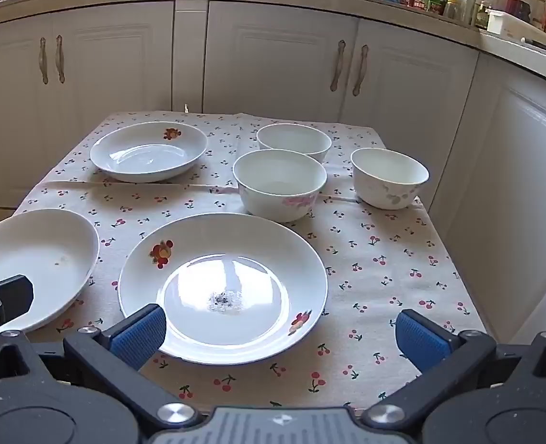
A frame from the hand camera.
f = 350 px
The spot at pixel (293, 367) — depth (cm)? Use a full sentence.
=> Looking through the camera, the spot at pixel (293, 367) is about 26.4 cm away.
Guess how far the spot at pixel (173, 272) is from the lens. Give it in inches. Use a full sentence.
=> The spot at pixel (173, 272) has a depth from the camera of 13.2 in.
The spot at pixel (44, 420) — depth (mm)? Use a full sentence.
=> The camera is separated from the spot at pixel (44, 420) by 46 mm.
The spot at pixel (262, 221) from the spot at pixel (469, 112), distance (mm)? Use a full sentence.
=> distance from the spot at pixel (262, 221) to the spot at pixel (469, 112) is roughly 856 mm
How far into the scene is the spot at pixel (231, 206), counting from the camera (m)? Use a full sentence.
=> From the lens, the spot at pixel (231, 206) is about 0.439 m away.
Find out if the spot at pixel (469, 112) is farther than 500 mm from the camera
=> yes
